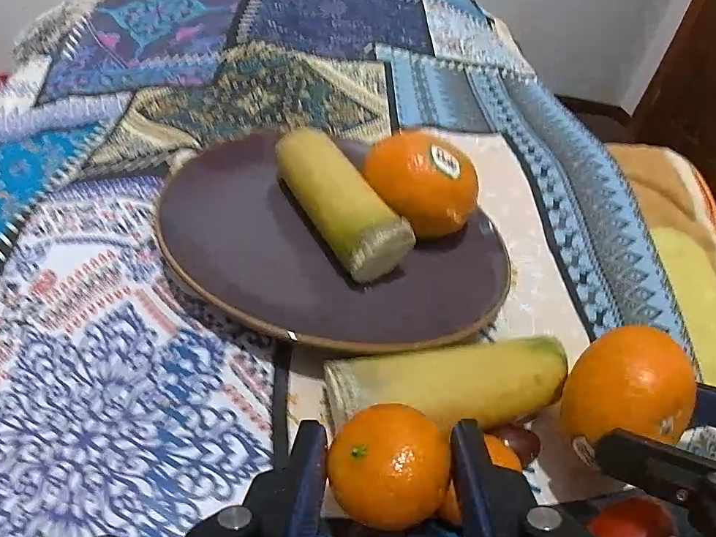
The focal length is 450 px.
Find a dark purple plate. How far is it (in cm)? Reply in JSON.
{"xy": [234, 238], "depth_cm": 21.7}
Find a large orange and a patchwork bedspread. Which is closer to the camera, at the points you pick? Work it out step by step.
Large orange: at (425, 178), depth: about 22.5 cm
Patchwork bedspread: at (23, 393), depth: about 14.2 cm
Comparison: 14.2 < 22.5
Answer: patchwork bedspread
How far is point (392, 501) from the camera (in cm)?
9.8
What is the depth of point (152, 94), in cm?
31.3
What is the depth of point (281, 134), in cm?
27.4
